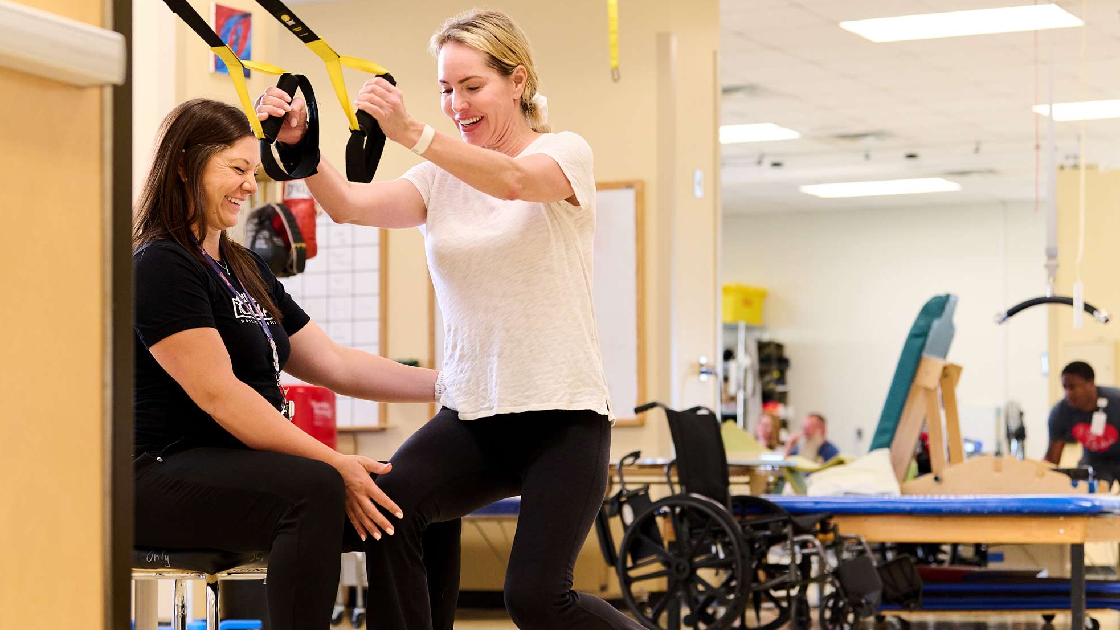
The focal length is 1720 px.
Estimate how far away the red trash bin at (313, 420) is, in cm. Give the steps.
Edges: (323, 387), (324, 444)
Actual size: about 21.7 cm
Size in pixels = sqrt((324 - 323)^2 + (444 - 387)^2) = 57 px
Depth = focal length * actual size / size in pixels = 1720 * 21.7 / 57 = 654.8 cm
